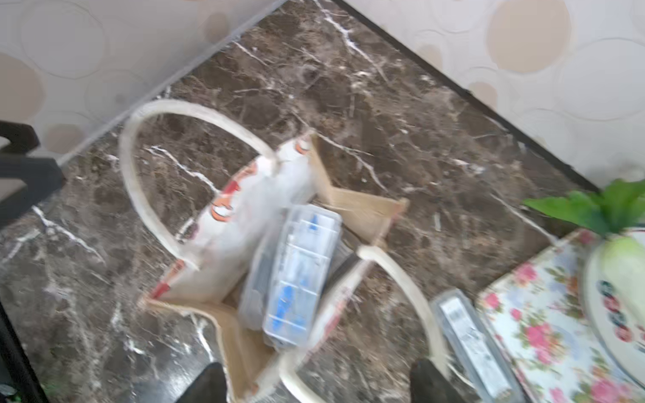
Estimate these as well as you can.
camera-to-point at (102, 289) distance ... 15.1 in
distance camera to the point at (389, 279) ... 15.1 in
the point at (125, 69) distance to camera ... 19.7 in
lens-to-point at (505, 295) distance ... 14.6 in
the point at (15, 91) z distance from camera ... 16.1 in
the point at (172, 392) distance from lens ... 13.3 in
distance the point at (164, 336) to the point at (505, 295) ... 17.6 in
